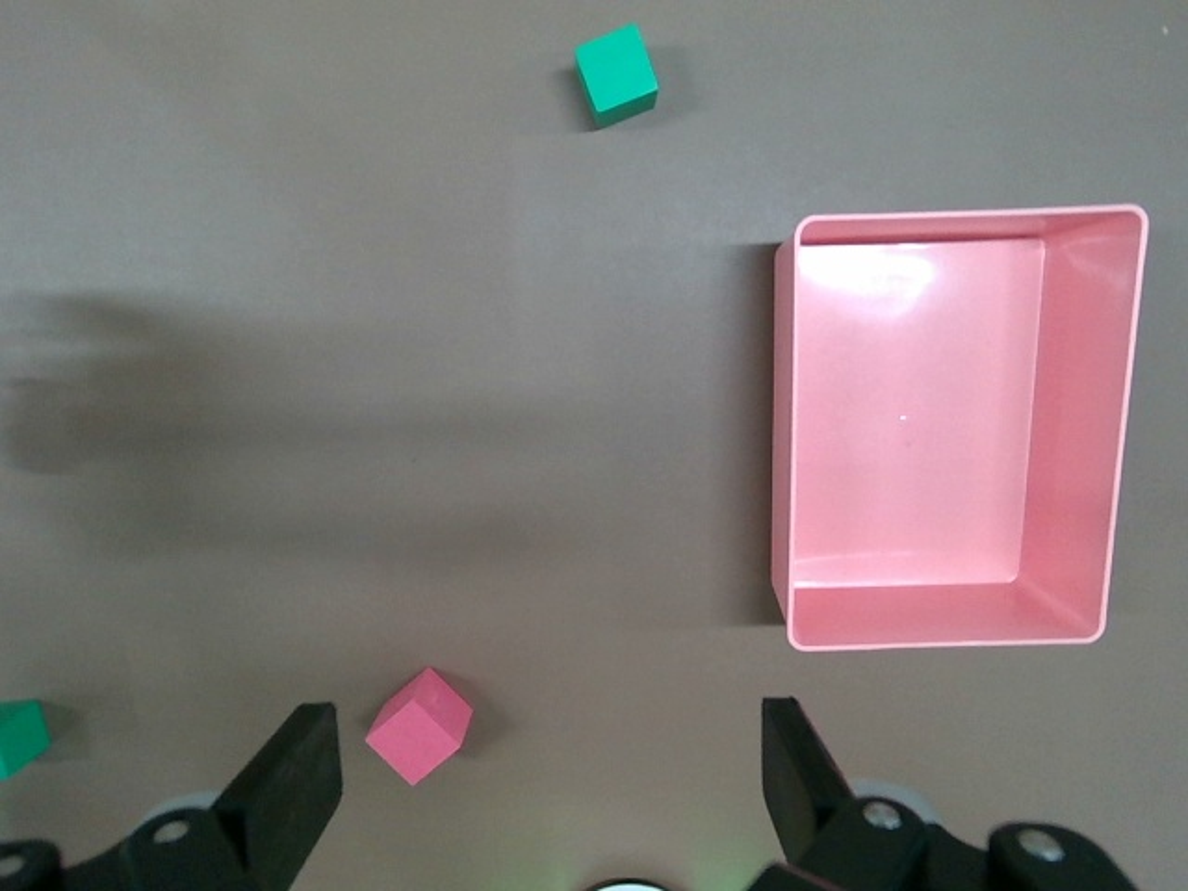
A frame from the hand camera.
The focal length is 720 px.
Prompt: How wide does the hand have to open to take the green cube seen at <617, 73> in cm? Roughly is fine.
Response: 5 centimetres

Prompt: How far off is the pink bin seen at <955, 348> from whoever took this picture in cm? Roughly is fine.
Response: 61 centimetres

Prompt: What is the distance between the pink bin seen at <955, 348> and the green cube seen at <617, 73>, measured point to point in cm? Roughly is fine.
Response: 35 centimetres

